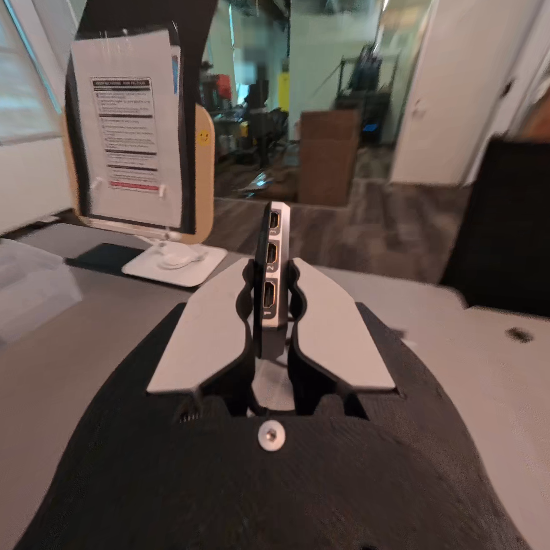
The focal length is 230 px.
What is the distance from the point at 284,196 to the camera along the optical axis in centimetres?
290.3

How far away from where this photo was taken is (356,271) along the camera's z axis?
1.743 m

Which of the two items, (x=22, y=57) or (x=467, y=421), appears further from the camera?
(x=22, y=57)

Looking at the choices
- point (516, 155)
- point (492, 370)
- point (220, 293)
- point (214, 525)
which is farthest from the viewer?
point (516, 155)

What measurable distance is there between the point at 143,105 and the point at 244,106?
480.1 cm

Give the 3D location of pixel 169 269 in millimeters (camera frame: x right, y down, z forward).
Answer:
(-264, -13, 577)

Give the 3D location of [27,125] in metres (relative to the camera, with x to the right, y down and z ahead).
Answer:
(-2.533, -1.529, 2.357)

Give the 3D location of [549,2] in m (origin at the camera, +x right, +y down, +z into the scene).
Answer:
(2.618, -2.599, 2.203)

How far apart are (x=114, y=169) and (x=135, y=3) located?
0.274m

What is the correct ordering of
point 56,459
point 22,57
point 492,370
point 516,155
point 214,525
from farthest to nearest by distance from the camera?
point 22,57 > point 516,155 > point 492,370 > point 56,459 > point 214,525

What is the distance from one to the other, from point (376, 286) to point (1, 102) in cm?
364.1

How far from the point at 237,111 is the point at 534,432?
5.492 metres

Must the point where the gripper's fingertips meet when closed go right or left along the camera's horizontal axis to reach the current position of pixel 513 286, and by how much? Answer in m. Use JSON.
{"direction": "right", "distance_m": 0.601}

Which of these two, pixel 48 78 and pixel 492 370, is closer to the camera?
pixel 492 370

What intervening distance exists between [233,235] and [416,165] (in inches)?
115.19

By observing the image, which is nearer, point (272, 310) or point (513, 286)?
point (272, 310)

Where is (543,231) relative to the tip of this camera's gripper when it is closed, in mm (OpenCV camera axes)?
(621, -94, 388)

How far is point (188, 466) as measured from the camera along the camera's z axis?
46 millimetres

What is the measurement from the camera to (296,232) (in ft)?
7.482

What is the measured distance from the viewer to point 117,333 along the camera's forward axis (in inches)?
16.85

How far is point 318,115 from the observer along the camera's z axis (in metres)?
2.245

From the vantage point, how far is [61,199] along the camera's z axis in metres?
2.694

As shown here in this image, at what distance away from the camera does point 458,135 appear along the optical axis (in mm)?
3006

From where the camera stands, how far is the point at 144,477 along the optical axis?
0.044 meters

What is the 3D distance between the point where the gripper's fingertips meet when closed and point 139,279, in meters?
0.524

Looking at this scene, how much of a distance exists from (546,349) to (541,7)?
12.714ft

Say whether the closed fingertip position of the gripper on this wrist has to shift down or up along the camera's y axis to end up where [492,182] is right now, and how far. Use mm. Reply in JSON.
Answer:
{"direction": "up", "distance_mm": 204}
